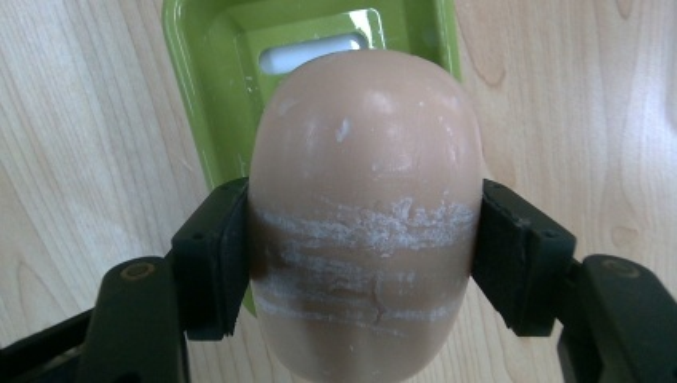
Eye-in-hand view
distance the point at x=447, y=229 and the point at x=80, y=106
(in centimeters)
15.1 centimeters
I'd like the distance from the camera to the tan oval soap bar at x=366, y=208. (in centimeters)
6.9 centimeters
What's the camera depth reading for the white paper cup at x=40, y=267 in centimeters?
no white paper cup in this image
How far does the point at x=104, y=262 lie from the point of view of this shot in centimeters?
15.3 centimeters
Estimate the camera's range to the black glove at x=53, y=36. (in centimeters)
no black glove in this image
